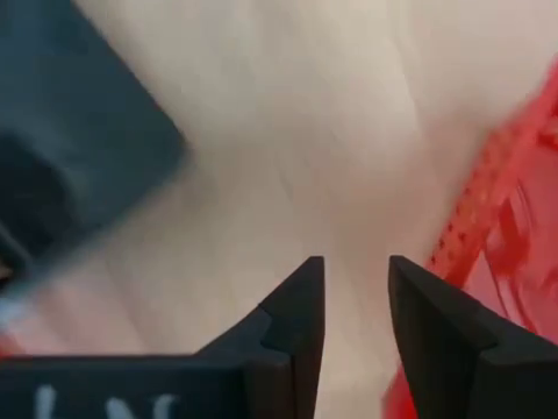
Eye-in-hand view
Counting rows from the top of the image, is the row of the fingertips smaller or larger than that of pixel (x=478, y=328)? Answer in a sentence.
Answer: The row number is smaller for the fingertips.
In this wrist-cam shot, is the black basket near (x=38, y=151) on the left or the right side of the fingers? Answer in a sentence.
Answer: I'm going with left.
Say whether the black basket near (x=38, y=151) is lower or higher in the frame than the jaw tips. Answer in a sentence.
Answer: In the frame, the black basket near (x=38, y=151) appears higher than the jaw tips.
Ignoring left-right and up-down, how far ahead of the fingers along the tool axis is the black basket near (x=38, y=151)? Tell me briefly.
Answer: Roughly 5.1 centimeters ahead of the tips.
